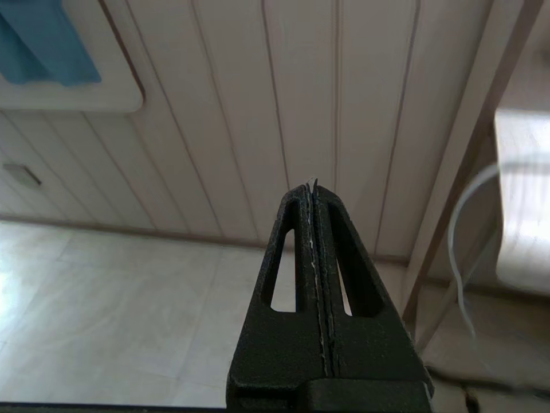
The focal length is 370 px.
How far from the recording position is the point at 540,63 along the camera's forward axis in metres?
0.519

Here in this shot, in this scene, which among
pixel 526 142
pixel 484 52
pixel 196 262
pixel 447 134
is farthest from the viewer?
pixel 196 262

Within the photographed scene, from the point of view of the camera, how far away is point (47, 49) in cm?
71.0

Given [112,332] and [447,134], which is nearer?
[447,134]

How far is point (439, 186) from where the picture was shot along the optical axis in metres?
0.745

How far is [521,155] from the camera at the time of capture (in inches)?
16.78

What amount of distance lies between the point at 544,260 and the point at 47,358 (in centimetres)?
126.3

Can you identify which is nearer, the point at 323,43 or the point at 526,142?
the point at 526,142

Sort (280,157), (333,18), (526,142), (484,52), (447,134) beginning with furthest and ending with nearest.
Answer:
1. (280,157)
2. (447,134)
3. (333,18)
4. (484,52)
5. (526,142)

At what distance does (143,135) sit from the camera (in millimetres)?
904

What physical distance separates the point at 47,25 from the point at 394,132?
67.4cm

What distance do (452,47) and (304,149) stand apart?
34.9 centimetres

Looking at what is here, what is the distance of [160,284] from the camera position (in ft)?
3.866

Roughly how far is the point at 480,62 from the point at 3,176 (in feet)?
4.446

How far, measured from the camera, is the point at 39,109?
0.903 meters

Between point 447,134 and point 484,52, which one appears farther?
point 447,134

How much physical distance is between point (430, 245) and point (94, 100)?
801 mm

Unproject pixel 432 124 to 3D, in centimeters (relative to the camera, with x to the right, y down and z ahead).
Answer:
(30.1, -15.5, 71.1)

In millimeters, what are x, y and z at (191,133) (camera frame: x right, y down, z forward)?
(-192, -167, 866)

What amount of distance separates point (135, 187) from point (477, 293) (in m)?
1.038

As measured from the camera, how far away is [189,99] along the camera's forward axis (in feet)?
2.586

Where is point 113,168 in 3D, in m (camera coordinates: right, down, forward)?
(-0.446, -0.104, 1.034)

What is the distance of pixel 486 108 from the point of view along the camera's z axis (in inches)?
18.17
